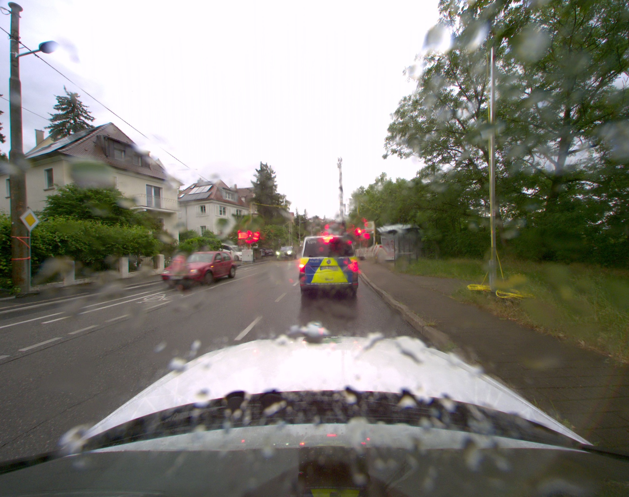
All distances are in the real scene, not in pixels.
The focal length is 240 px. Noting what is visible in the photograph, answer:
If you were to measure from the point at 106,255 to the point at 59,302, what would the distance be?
520 centimetres

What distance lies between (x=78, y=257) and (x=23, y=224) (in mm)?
2522

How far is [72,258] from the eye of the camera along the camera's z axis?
31.7 ft

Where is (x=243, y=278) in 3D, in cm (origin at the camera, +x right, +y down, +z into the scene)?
(-389, 160, 1210)

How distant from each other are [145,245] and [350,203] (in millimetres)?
46614

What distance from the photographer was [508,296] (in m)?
4.53

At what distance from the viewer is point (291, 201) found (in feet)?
214

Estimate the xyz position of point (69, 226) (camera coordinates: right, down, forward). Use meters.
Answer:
(-10.31, -0.85, 9.73)

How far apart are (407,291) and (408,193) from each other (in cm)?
730

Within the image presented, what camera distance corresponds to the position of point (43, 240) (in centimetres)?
853

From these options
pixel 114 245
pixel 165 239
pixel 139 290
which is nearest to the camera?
pixel 139 290

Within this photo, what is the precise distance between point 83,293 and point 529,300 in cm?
1254

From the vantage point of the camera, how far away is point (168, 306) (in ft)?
20.6

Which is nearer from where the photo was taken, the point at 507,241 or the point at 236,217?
the point at 507,241

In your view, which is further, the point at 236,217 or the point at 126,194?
the point at 236,217

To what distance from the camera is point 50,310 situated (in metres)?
6.02

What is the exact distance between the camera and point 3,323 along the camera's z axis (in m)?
5.07

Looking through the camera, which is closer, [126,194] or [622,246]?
[622,246]

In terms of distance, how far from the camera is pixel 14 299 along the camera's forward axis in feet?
23.1

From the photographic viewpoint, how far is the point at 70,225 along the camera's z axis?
9.81 metres

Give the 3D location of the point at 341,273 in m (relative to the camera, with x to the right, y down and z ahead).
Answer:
(0.69, 0.78, 7.09)

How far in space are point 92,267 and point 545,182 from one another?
24.7 m

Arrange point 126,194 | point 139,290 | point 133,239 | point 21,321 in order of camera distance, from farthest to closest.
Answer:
point 126,194, point 133,239, point 139,290, point 21,321
